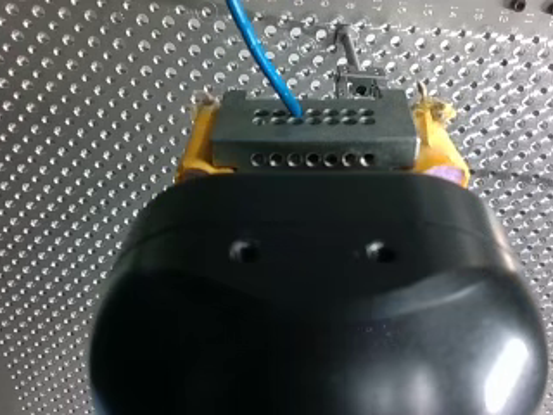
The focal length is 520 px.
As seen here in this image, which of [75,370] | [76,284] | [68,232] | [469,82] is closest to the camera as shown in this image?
[469,82]

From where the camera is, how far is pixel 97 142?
475 millimetres

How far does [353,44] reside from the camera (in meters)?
0.393

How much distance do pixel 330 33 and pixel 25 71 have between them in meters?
0.253

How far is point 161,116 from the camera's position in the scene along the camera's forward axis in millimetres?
455

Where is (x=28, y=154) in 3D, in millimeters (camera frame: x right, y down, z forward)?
(-224, -48, 479)

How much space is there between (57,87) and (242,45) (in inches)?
6.32

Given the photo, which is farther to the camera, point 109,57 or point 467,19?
point 109,57

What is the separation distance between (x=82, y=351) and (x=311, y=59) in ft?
1.417

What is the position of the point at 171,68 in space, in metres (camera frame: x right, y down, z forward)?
(-0.086, -0.115, 0.432)

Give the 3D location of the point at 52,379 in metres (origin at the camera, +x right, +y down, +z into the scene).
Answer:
(-0.273, 0.210, 0.642)

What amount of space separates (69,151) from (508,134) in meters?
0.393

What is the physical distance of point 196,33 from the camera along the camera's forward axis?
16.41 inches

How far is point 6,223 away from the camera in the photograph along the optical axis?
0.521 meters

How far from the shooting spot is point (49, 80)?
44.2 centimetres

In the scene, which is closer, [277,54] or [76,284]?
[277,54]

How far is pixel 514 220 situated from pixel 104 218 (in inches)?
15.82

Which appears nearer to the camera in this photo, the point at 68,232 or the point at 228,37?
the point at 228,37

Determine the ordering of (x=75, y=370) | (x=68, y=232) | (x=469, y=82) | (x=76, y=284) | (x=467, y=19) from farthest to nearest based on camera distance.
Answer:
(x=75, y=370) → (x=76, y=284) → (x=68, y=232) → (x=469, y=82) → (x=467, y=19)

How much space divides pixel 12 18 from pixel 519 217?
1.568ft

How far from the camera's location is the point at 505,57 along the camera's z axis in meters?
0.419

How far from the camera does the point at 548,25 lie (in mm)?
404

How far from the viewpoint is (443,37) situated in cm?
41.2
